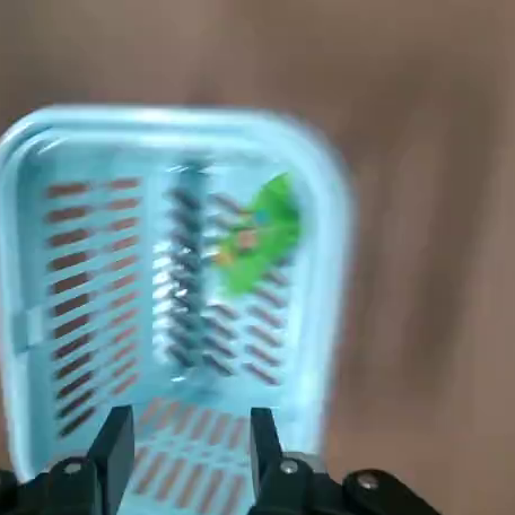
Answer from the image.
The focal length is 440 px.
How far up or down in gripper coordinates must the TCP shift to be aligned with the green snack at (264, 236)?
up 59 millimetres
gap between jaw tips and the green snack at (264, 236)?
~255 millimetres
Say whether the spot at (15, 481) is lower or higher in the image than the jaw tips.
lower
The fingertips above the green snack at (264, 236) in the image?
no
